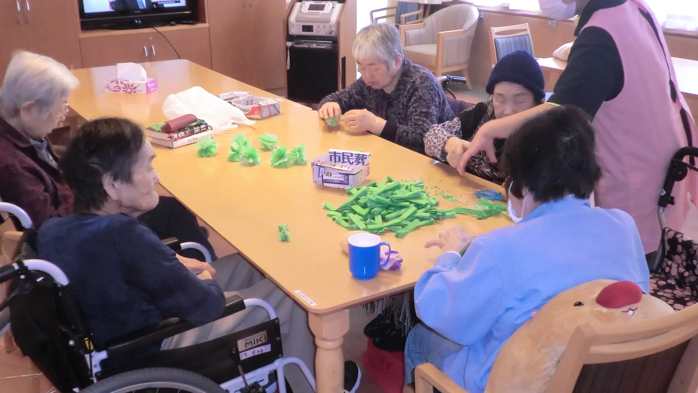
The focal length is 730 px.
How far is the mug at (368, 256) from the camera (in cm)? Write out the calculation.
Endpoints: (367, 232), (367, 279)
True size ≈ 10.8 cm
Size in the image = 279 - 232 = 47 px
Depth = focal length × true size / size in the image = 730 × 10.8 / 47 = 167.7 cm
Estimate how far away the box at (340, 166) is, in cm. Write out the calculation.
Endpoints: (312, 169), (369, 169)
True size ≈ 18.4 cm
Size in the image = 369 - 312 = 57 px
Depth = focal length × true size / size in the image = 730 × 18.4 / 57 = 235.6 cm
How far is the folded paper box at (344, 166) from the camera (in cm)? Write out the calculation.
Endpoints: (312, 168), (369, 168)
True size ≈ 18.3 cm
Size in the image = 369 - 312 = 57 px
Depth = focal length × true size / size in the image = 730 × 18.3 / 57 = 234.4 cm
